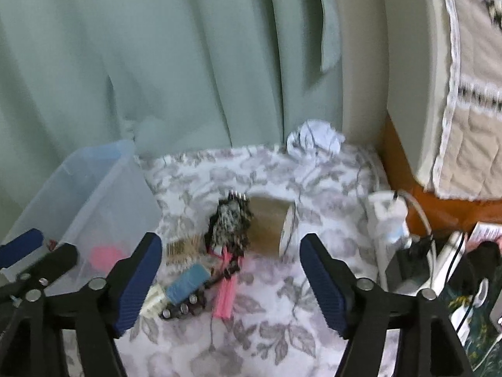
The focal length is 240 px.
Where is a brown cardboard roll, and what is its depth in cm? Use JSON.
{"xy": [270, 230], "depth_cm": 27.9}
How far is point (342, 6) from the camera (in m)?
0.28
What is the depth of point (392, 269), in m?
0.20
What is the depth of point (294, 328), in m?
0.24
